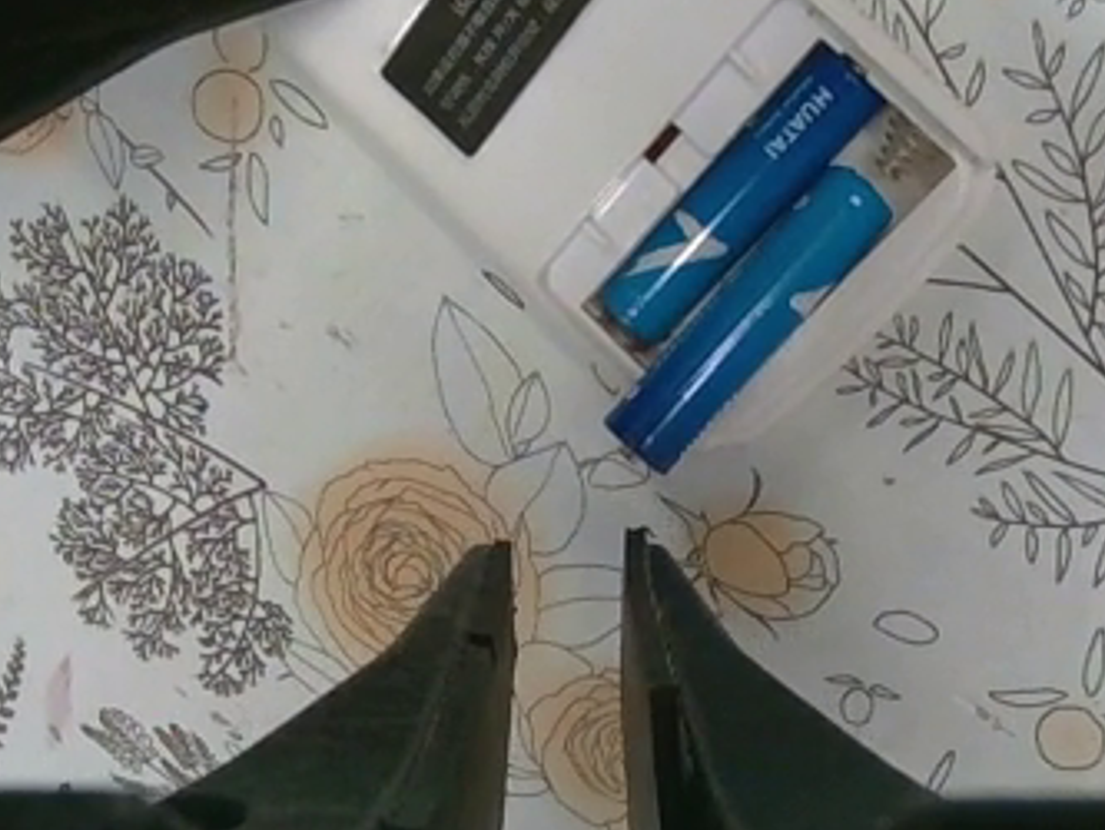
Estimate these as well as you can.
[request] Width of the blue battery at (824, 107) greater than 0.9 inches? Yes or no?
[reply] no
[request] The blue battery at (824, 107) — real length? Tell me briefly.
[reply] Approximately 1.7 inches.
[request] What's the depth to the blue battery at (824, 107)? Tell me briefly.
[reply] Roughly 6.1 inches from the viewpoint.
